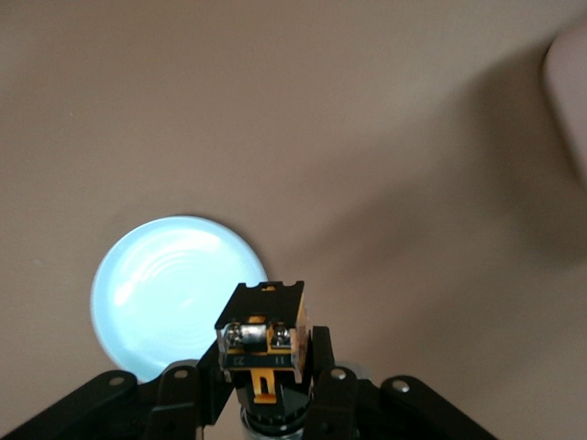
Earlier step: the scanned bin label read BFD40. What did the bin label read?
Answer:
The bin label read BFD40.
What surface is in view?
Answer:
A plain, smooth brownish surface
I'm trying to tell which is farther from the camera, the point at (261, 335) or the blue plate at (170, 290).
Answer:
The blue plate
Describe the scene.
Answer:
A shiny, light blue round plate lies on a plain brownish surface, partly behind black gripper parts with an orange and black component in the middle. A pale, rounded object is cut off at the right edge, and soft shadows fall across the right side.
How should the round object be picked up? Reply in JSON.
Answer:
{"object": "light blue plate", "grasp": "pinch the rim", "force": "gentle", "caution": "keep it level and avoid sliding off the smooth edge"}
